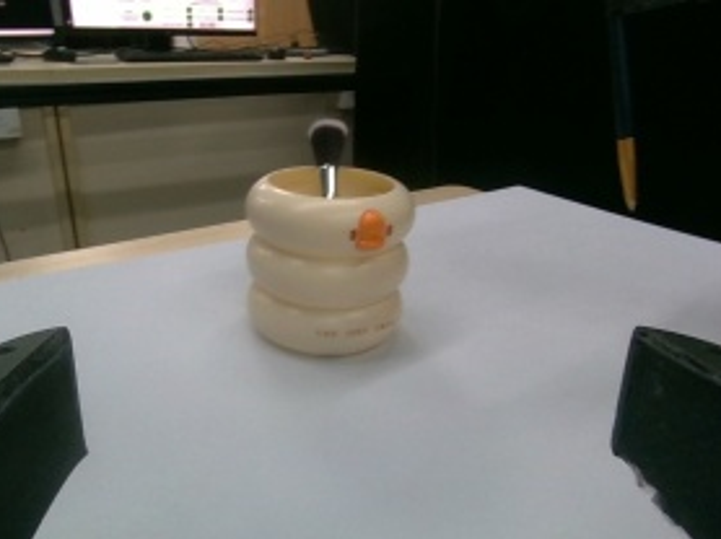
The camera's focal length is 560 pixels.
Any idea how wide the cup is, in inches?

3.8

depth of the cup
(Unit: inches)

12.4

